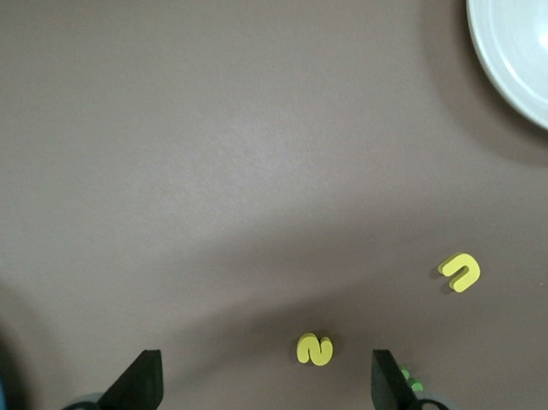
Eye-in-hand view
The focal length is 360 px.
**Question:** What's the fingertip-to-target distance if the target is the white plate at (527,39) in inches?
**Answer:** 10.7 inches

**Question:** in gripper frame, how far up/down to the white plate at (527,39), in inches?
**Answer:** up 7.2 inches

